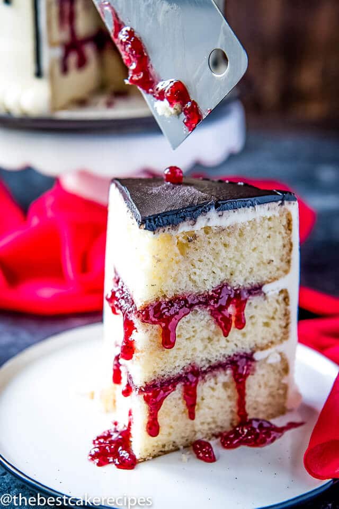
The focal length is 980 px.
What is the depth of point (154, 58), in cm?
47.7
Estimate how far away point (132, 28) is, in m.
0.482
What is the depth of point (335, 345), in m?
0.556
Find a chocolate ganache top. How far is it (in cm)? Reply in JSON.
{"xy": [188, 199], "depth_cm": 46.0}
